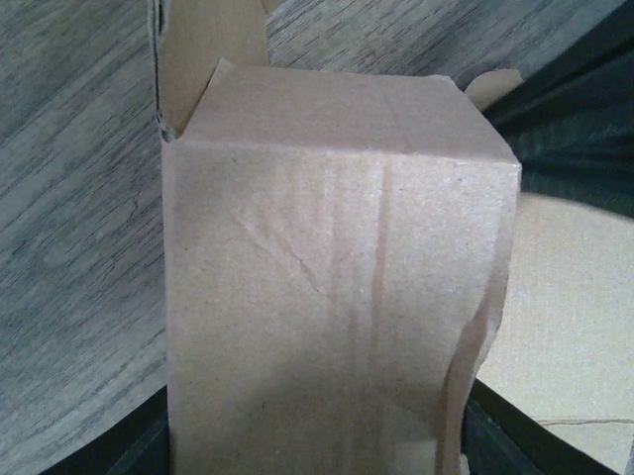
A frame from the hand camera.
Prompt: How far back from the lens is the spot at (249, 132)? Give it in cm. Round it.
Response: 6 centimeters

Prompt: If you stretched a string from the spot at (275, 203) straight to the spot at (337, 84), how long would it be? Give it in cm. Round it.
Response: 4 centimeters

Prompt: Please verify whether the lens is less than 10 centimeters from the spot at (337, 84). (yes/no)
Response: Yes

